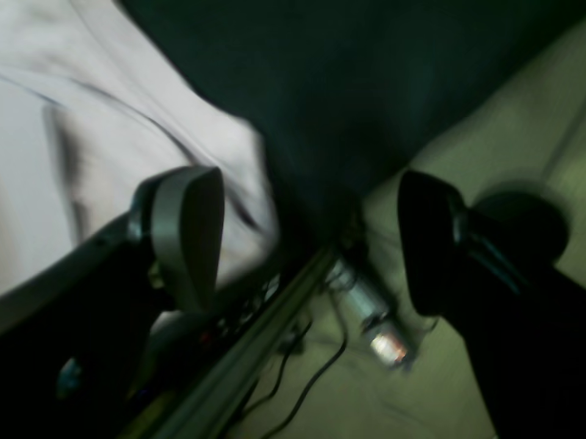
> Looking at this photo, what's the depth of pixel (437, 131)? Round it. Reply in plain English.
The distance from the camera to pixel (437, 131) is 13 centimeters.
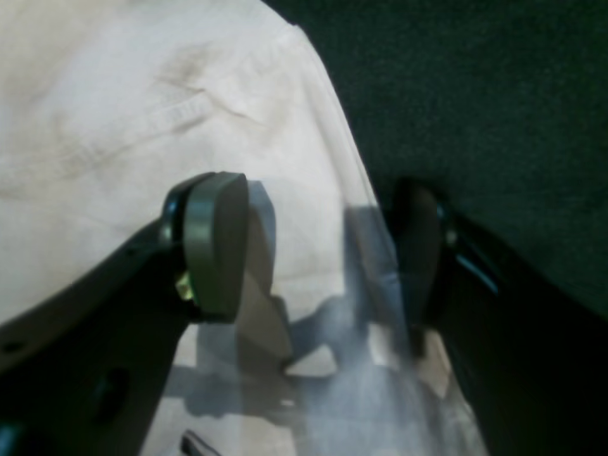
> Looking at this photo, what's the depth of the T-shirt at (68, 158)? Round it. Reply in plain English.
The distance from the camera to the T-shirt at (68, 158) is 13 centimeters.
